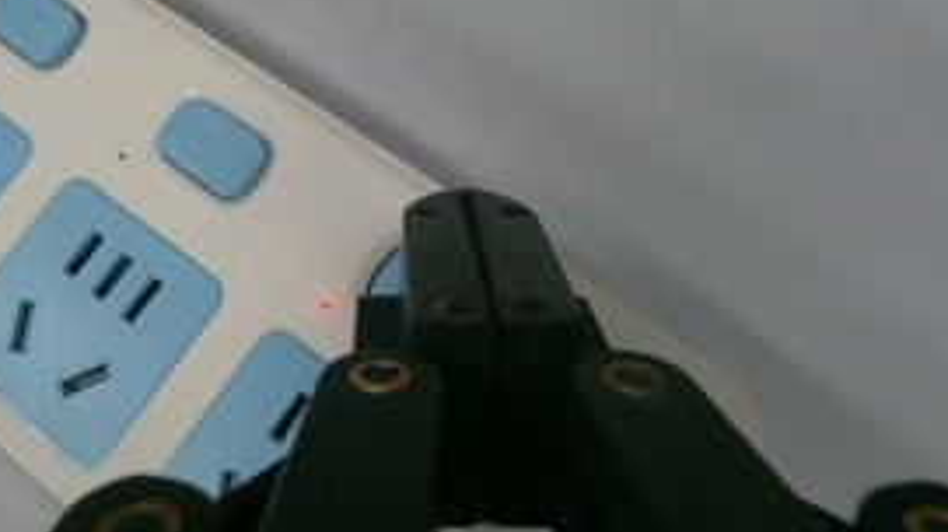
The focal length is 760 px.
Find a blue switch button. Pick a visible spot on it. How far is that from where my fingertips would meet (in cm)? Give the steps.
Where the fingertips would meet: at (443, 239), depth ~ 11.2 cm
Blue switch button: at (218, 152), depth ~ 12.0 cm
Forward = object depth - fingertip depth = 12.0 - 11.2 = 0.8 cm
Right of the fingertips ~ -3.5 cm
Down from the fingertips ~ -1.3 cm
Total distance = sqrt(forward**2 + right**2 + down**2) = sqrt(0.8**2 + (-3.5)**2 + (-1.3)**2) = 3.8 cm
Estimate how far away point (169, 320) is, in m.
0.114
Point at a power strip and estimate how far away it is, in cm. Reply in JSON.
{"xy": [89, 215], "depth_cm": 12.0}
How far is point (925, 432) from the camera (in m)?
0.123
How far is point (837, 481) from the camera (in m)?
0.124
